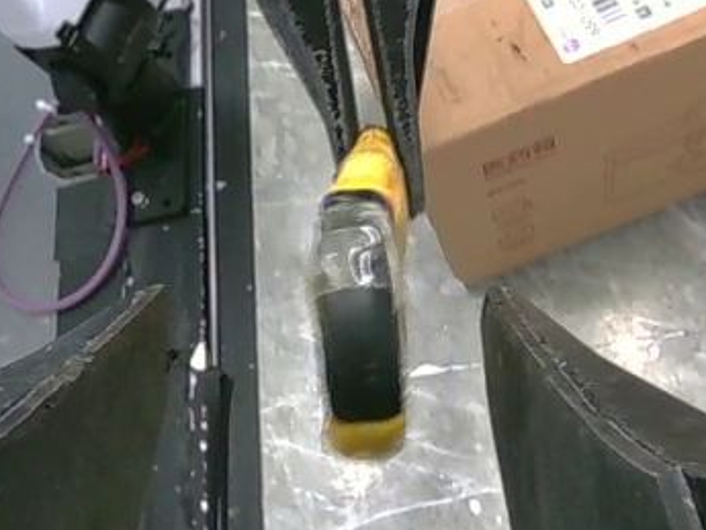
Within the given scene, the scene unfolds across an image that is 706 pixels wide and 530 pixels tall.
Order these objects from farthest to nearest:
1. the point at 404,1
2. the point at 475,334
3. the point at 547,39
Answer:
the point at 475,334
the point at 547,39
the point at 404,1

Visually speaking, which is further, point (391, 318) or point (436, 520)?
point (436, 520)

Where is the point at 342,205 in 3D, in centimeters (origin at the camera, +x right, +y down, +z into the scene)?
(-0.2, -0.9, 11.9)

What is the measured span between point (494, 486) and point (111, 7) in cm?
39.8

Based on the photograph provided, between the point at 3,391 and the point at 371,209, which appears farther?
the point at 371,209

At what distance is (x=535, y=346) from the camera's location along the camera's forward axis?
0.112 metres

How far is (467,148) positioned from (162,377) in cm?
26.2

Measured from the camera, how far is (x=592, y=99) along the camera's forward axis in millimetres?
372

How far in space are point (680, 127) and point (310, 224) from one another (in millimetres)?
266

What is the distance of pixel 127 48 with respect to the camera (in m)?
0.552

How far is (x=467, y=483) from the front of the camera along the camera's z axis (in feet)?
1.620

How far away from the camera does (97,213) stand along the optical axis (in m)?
0.633

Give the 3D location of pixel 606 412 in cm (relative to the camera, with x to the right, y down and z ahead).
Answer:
(2.8, 1.6, 9.0)

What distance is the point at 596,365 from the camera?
4.19 inches

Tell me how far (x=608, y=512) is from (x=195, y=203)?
566mm

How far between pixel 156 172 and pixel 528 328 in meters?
0.548

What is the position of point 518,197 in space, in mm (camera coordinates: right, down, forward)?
(90, -37, 437)

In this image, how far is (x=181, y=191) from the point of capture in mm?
620

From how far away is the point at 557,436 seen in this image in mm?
95

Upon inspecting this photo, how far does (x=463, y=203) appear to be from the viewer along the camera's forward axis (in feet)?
1.392

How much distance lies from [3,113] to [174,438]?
35.1 centimetres

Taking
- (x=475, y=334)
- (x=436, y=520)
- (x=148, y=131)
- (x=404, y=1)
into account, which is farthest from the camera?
(x=148, y=131)
